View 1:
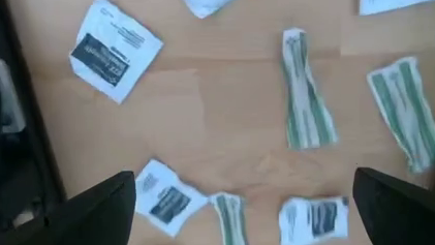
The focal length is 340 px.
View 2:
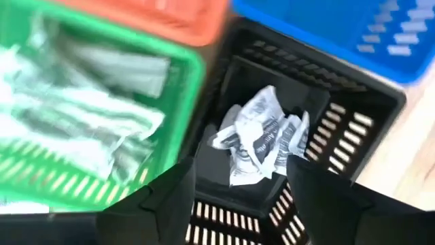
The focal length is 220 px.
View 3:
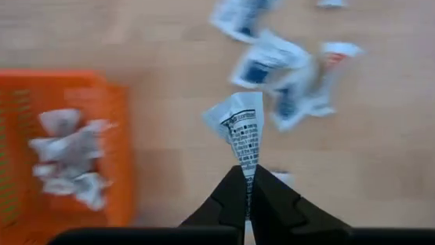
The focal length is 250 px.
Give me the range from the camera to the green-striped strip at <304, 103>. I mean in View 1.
229 millimeters
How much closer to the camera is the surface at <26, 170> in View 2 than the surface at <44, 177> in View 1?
92 millimeters
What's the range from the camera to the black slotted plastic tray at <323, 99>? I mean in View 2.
168 millimeters
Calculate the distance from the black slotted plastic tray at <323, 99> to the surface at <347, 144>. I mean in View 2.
41 millimeters
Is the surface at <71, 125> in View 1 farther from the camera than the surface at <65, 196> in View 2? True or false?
true
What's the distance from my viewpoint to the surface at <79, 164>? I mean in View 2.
142 millimeters
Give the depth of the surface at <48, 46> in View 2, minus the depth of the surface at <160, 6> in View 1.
-84 millimeters
